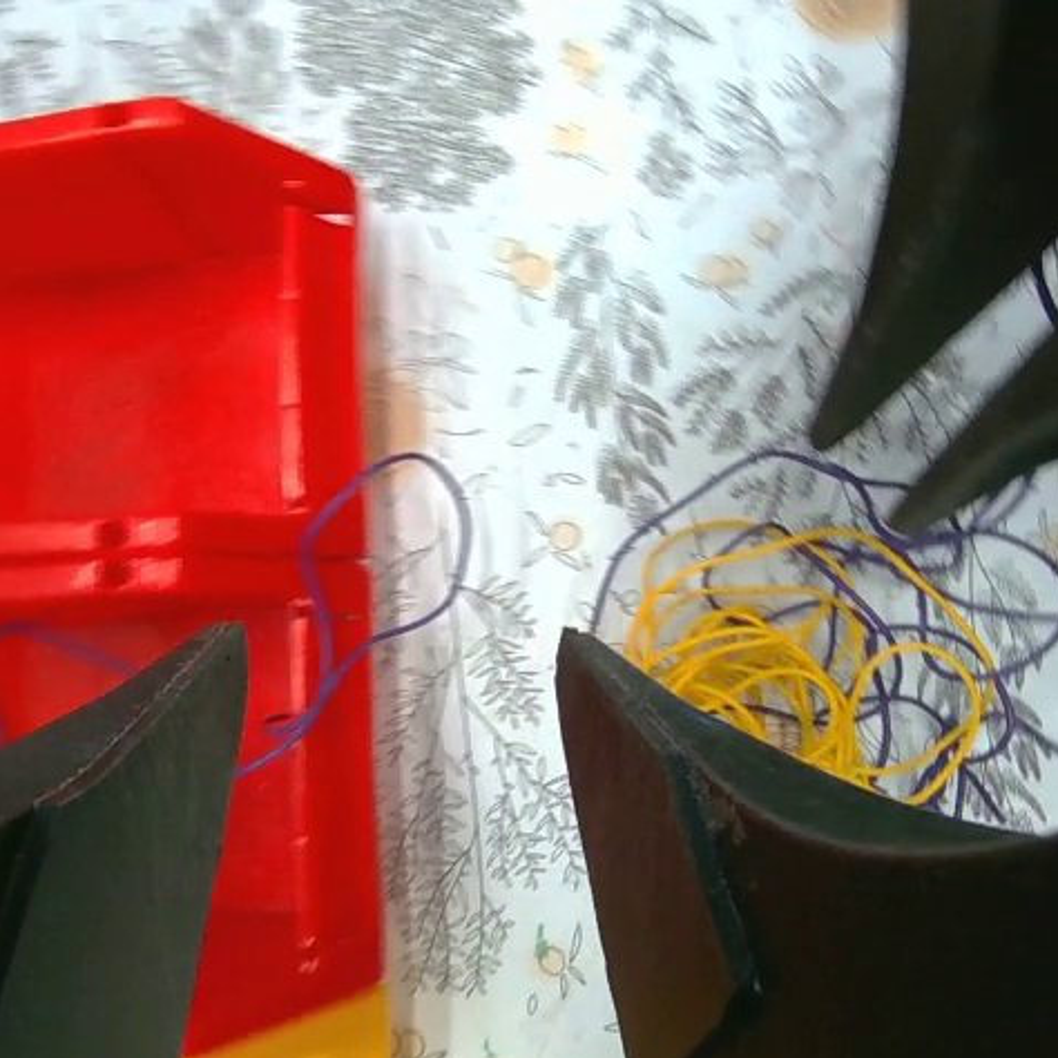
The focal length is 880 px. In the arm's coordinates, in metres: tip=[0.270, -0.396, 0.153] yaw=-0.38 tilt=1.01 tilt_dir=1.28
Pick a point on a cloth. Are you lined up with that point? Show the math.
Cloth: pixel (628, 190)
Where the gripper would land if lowered straight down: (464, 650)
Offset right in the image: about 0.055 m
Offset up in the image: about 0.151 m
Image right, in the arm's axes = (cos(yaw), sin(yaw)) = (cos(-0.38), sin(-0.38)) = (0.929, -0.371)
Image up, in the arm's axes = (-sin(yaw), cos(yaw)) = (0.371, 0.929)
Move = offset right * image right + offset up * image up = 0.055 * (0.929, -0.371) + 0.151 * (0.371, 0.929) = (0.107, 0.120) m
New position = tip + move = (0.270, -0.396) + (0.107, 0.120) = (0.377, -0.276) m
Length of the move = sqrt(0.107^2 + 0.120^2) = 0.161 m
Lined up (within 0.02 m)? 0.161 >= 0.02, so no
